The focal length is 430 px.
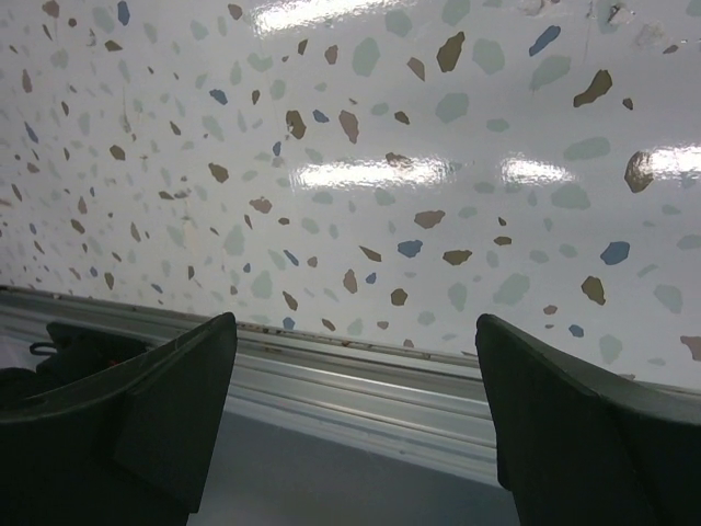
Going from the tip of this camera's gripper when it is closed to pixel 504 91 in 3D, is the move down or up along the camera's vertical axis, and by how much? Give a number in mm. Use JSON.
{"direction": "up", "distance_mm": 112}

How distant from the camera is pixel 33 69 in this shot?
380 mm

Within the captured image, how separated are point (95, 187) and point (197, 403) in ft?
1.29

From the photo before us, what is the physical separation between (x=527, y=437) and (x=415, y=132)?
7.71 inches

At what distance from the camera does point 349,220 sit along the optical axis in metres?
0.31

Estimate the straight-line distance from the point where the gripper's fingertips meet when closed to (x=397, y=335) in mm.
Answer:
191

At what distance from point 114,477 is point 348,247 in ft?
0.82

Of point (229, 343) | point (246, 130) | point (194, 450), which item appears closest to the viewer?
point (194, 450)

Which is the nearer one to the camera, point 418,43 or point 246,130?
point 418,43

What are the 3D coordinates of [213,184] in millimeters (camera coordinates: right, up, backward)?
(-118, 69, -348)

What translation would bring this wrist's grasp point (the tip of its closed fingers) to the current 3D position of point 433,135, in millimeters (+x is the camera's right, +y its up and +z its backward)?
(45, 97, -103)

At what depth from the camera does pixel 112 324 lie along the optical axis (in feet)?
1.74

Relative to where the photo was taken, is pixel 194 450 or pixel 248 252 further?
pixel 248 252

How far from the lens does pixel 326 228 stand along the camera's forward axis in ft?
1.04

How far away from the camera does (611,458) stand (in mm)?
69

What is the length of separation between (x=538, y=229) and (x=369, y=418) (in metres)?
0.23

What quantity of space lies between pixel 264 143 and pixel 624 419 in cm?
28.9

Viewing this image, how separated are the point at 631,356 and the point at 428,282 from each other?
132 millimetres

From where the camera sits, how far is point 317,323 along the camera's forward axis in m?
0.37

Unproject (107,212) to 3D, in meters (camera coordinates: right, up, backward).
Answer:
(-0.253, 0.058, -0.429)

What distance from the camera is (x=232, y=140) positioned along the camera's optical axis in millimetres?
319

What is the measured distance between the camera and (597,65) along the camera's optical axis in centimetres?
20.3

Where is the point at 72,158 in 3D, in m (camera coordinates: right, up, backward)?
(-0.279, 0.108, -0.415)

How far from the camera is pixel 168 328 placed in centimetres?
48.1

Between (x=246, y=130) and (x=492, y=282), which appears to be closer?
(x=492, y=282)

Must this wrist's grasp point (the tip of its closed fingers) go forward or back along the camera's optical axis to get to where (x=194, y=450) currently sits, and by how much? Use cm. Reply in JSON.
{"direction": "back", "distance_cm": 3.9}

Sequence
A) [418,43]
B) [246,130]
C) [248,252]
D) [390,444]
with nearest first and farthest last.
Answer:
[418,43] → [246,130] → [248,252] → [390,444]
